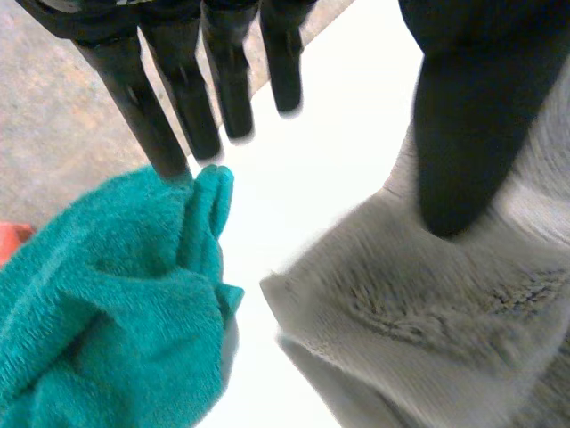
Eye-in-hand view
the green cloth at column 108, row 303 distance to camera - 0.171 m
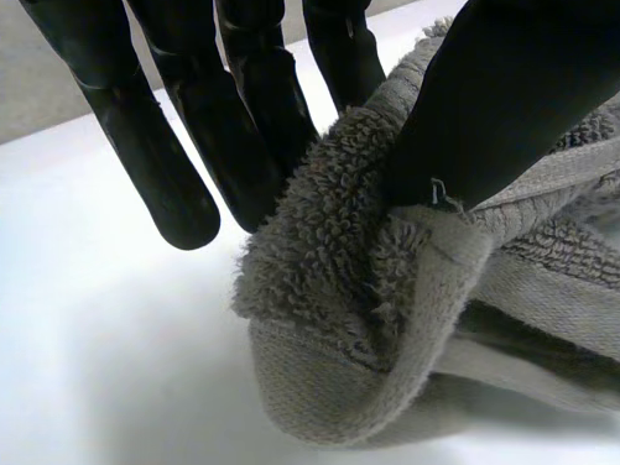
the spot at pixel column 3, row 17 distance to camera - 0.542 m
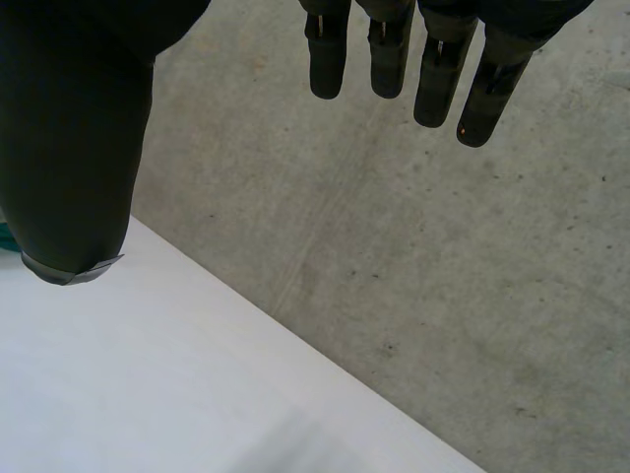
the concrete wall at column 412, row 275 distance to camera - 0.620 m
